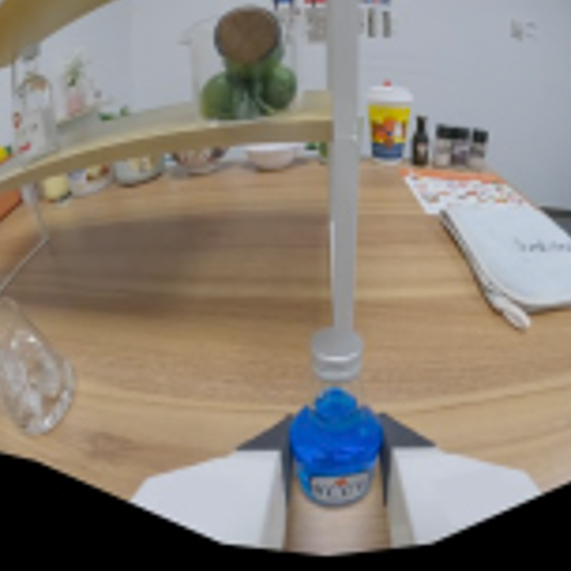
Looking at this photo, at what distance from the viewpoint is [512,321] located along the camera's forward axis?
0.742 feet

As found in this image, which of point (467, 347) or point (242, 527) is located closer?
point (242, 527)

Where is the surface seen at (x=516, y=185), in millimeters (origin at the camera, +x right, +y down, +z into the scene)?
(1651, -704, 1861)

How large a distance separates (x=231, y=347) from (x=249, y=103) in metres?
0.175

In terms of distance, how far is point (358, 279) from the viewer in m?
0.300

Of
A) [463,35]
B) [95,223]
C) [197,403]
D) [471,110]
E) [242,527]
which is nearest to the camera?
[242,527]

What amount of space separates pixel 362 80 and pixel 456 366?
1.897 metres

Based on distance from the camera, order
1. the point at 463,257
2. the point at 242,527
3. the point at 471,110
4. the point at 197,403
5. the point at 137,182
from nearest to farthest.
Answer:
the point at 242,527 → the point at 197,403 → the point at 463,257 → the point at 137,182 → the point at 471,110

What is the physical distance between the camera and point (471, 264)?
0.293 m

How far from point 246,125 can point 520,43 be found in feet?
7.676

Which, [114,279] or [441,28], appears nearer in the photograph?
[114,279]

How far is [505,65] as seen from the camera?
1.355m

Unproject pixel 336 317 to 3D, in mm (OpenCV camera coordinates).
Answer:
(31, 20, 204)

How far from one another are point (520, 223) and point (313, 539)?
40.2 cm

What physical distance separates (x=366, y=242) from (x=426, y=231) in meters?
0.082

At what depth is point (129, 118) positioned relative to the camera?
260 millimetres

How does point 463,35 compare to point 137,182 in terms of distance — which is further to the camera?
point 463,35

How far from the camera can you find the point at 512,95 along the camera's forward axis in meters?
1.470

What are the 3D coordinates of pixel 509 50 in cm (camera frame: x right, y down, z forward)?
(136.0, -147.5, 128.0)

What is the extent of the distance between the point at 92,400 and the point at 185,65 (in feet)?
6.750

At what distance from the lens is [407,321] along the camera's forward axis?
25.2 cm

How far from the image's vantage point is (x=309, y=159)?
61.6 centimetres

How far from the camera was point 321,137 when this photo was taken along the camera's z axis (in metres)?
0.141
